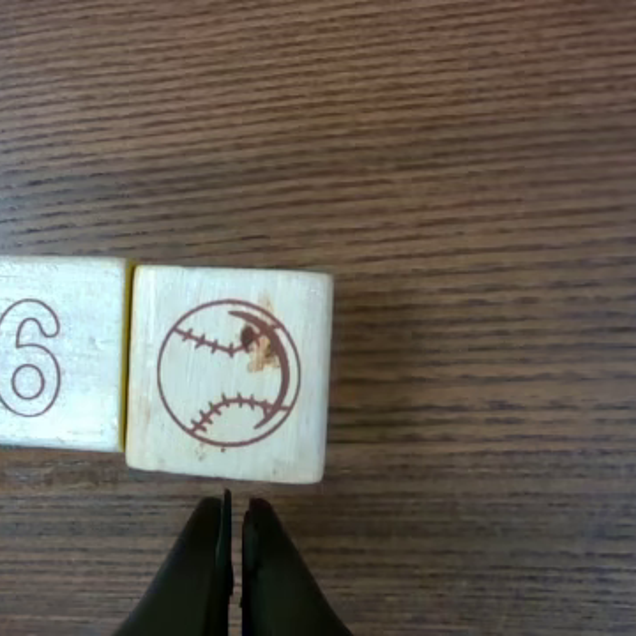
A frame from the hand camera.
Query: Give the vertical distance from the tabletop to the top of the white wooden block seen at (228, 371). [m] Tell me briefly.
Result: It reaches 0.031m.
